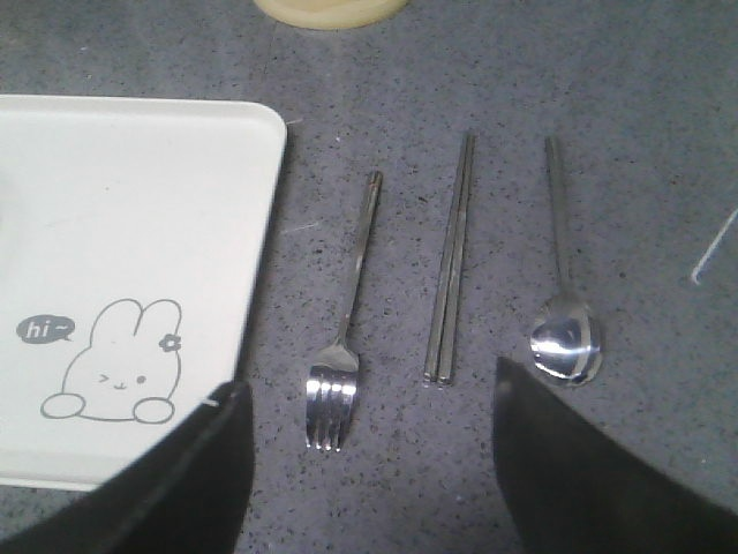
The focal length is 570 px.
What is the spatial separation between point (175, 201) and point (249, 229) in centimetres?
5.5

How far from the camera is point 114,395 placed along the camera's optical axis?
29.1cm

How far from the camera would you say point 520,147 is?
390 millimetres

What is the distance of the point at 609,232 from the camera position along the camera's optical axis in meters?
0.346

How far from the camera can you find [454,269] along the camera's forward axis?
1.084 ft

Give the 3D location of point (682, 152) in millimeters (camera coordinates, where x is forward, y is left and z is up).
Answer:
(383, -212, 74)

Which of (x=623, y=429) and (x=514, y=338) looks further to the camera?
(x=514, y=338)

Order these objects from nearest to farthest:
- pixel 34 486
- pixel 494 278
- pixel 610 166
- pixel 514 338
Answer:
pixel 34 486 < pixel 514 338 < pixel 494 278 < pixel 610 166

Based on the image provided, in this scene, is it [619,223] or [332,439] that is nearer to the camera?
[332,439]

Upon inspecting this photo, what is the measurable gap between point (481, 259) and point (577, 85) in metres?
0.181

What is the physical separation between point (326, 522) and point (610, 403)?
0.149 metres

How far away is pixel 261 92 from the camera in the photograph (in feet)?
1.415

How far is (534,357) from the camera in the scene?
0.299 m

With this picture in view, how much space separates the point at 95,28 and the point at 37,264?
0.252m

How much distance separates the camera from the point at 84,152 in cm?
39.4

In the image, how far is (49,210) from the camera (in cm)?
36.4

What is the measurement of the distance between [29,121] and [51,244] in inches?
4.84

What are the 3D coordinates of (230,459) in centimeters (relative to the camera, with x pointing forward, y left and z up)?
(9.8, 2.3, -3.4)

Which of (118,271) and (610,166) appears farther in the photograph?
(610,166)

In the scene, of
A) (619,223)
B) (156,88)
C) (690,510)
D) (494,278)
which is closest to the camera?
(690,510)

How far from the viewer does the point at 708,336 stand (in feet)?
0.997

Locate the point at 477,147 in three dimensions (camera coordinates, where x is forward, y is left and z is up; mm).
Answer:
(392, -78, 80)

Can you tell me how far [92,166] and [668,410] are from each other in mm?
375
